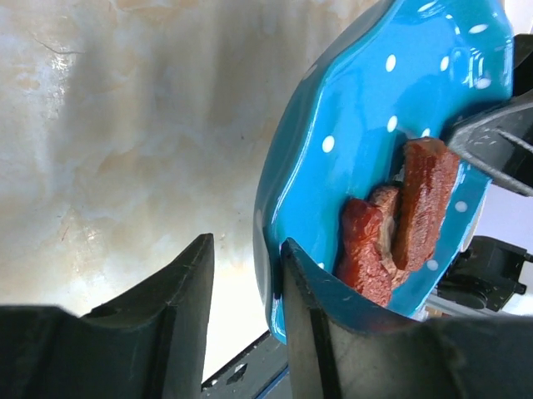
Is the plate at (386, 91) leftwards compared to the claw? no
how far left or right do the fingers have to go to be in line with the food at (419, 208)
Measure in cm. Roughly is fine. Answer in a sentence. Relative to the jaws, the side-to-side position of the food at (419, 208) is 9 cm to the right.
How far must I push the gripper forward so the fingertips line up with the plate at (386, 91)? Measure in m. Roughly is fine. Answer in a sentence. Depth-wise, along the approach, the plate at (386, 91) lies in front of the fingers by 0.06 m.
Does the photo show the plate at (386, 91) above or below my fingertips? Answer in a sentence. In the photo, the plate at (386, 91) is above the fingertips.
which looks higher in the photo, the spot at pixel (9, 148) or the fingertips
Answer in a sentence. The spot at pixel (9, 148) is higher in the photo.
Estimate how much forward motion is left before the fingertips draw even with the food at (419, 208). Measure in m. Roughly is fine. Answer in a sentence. Measured along the approach axis, the fingertips are short of the food at (419, 208) by 0.03 m.
